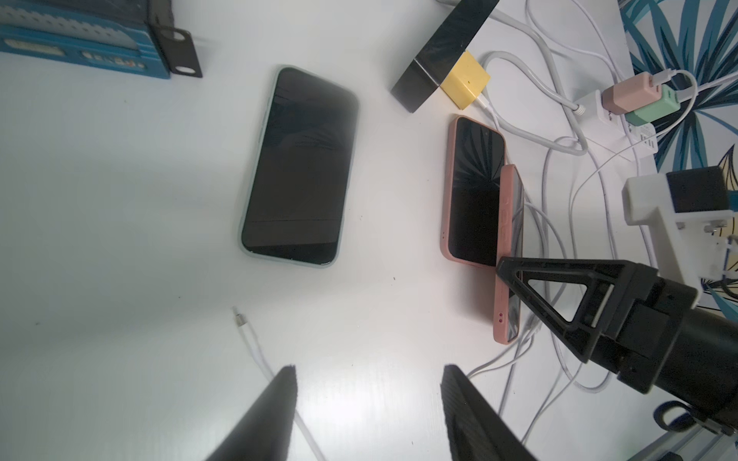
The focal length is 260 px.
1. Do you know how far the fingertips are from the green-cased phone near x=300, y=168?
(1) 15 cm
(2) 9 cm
(1) 15 cm
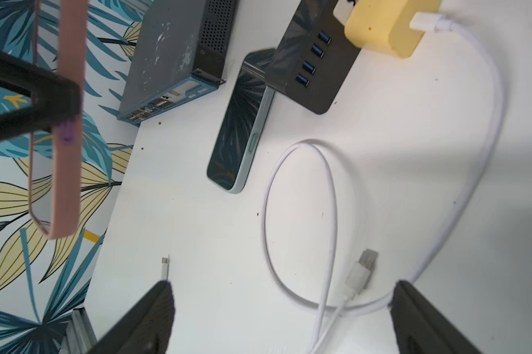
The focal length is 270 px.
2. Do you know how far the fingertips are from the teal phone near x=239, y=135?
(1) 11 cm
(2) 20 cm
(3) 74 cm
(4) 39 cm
(2) 20 cm
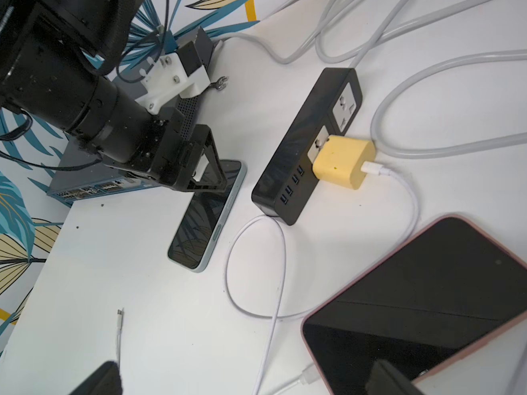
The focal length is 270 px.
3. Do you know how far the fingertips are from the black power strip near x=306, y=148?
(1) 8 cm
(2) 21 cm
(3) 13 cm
(2) 21 cm
